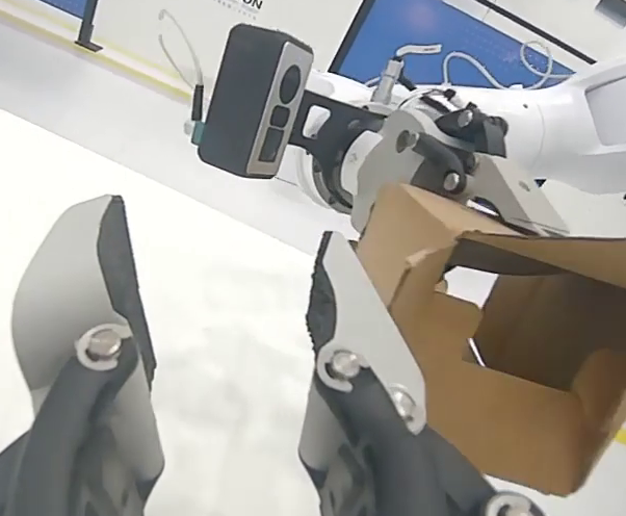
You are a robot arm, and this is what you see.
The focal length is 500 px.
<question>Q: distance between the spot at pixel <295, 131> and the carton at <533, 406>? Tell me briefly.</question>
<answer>19.0 cm</answer>
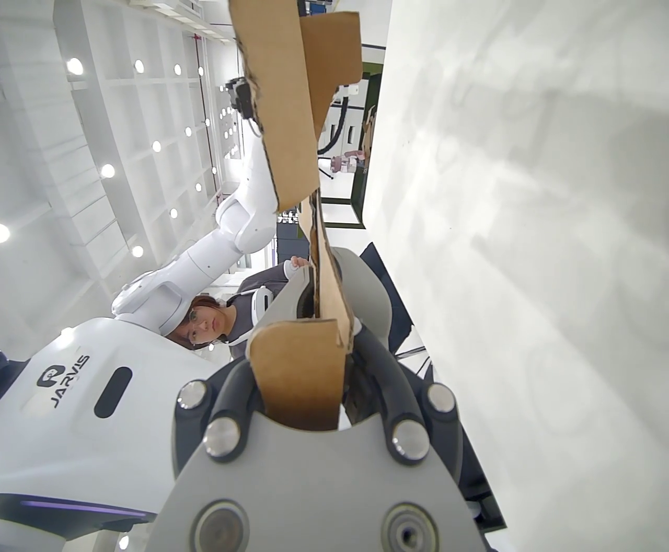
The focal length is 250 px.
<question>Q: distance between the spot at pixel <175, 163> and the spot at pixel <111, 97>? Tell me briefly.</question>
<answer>182.7 cm</answer>
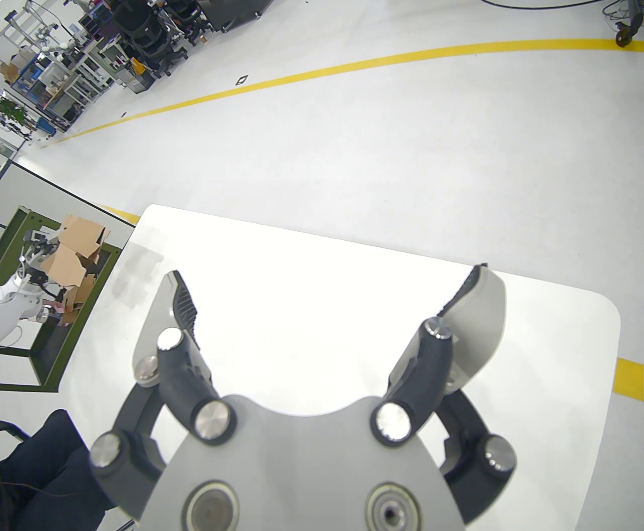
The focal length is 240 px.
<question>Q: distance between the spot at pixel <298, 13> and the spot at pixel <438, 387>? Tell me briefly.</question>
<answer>347.1 cm</answer>
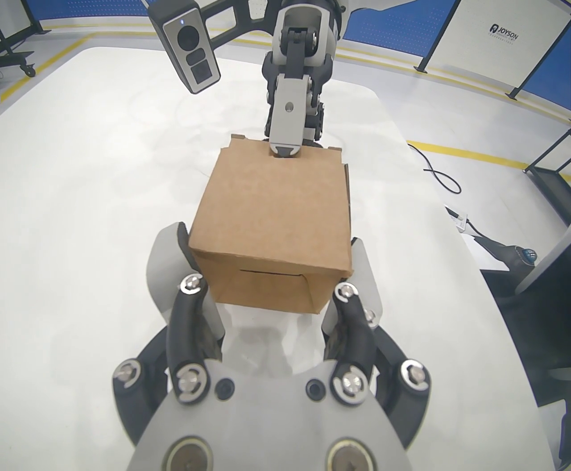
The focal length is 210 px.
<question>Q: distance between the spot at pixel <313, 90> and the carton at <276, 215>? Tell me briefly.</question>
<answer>11.7 cm</answer>
